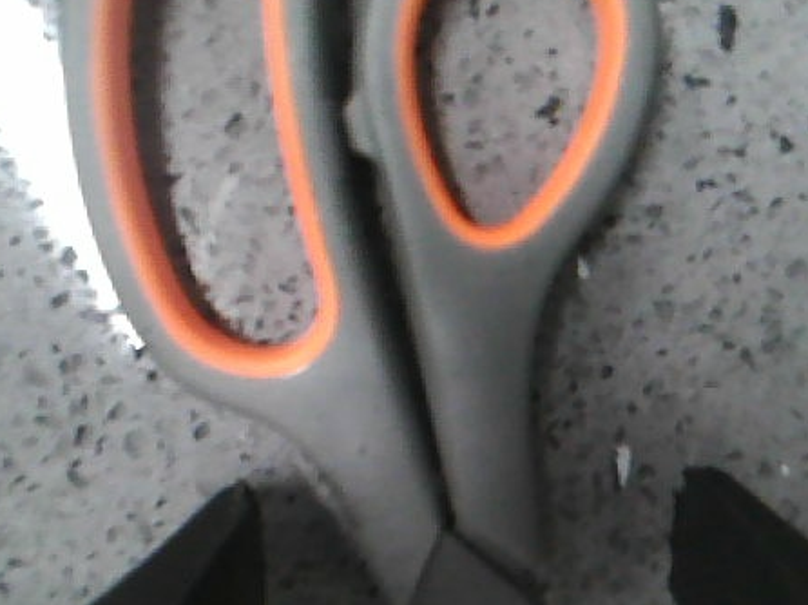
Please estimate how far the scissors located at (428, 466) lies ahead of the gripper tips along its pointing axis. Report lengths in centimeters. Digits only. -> 0.9
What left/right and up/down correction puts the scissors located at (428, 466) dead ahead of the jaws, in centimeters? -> left by 0.7, up by 0.7
